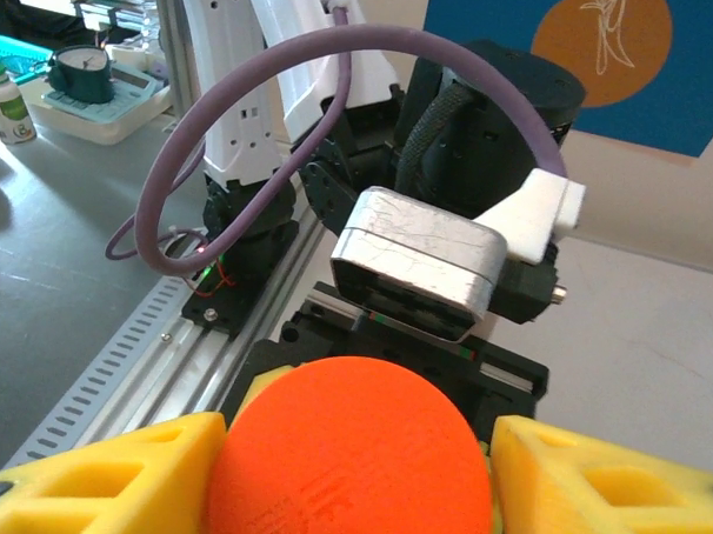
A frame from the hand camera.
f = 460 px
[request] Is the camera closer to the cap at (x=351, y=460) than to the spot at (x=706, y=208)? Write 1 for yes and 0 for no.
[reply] 1
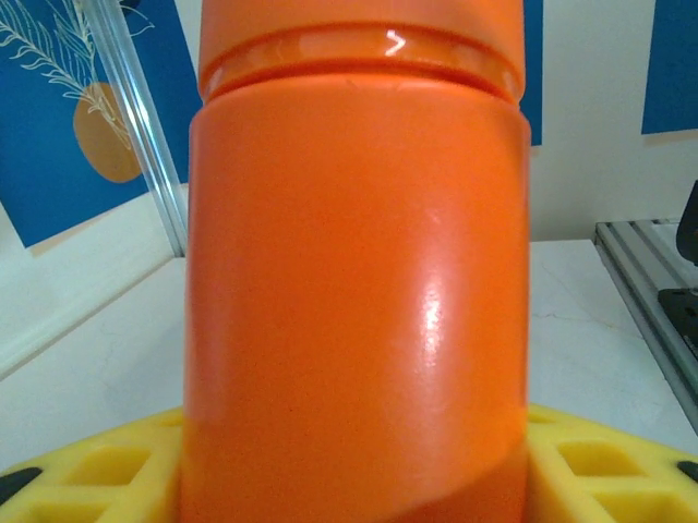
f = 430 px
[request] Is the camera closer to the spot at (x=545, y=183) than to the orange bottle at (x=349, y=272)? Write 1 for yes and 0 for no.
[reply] 0
